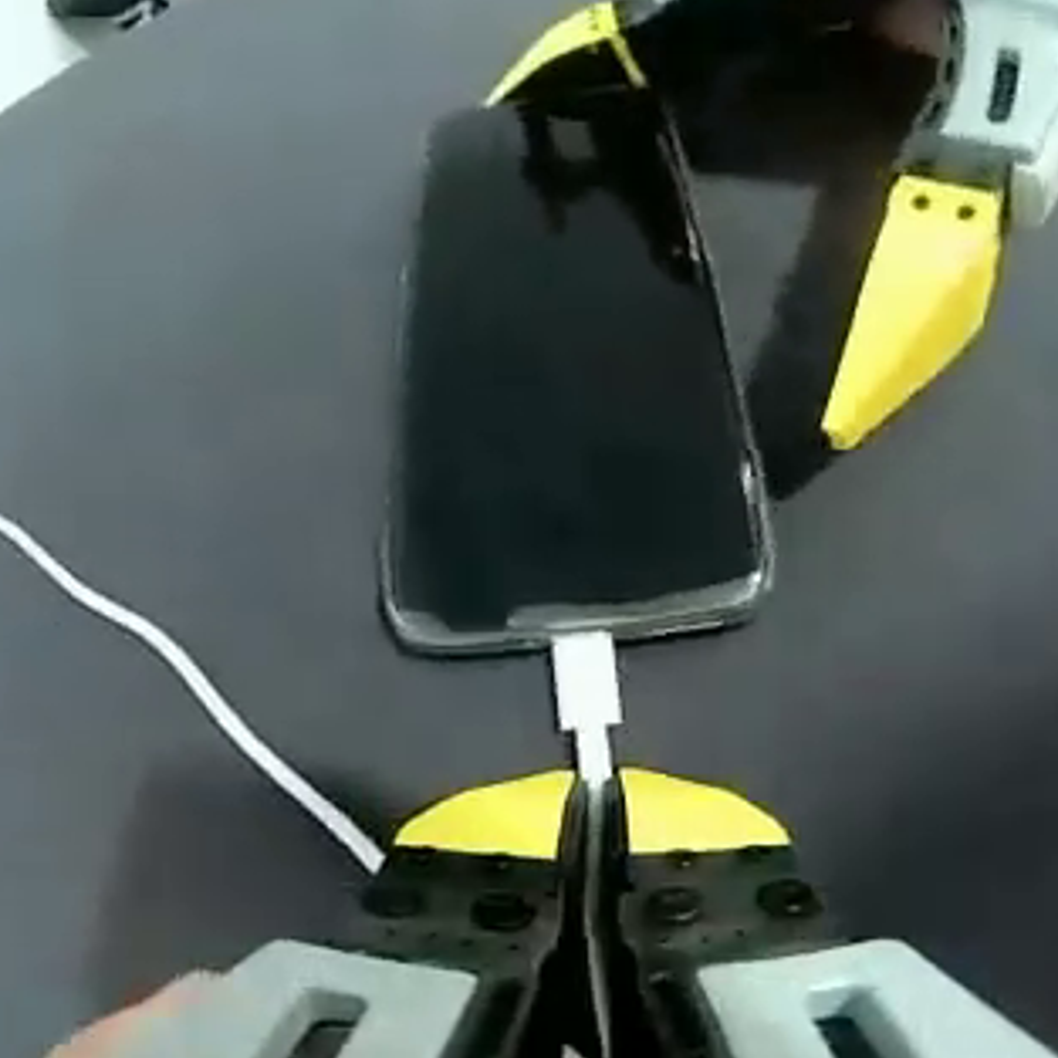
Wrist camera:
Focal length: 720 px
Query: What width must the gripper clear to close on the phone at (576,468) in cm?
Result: 7.3
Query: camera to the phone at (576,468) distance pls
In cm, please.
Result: 14.3
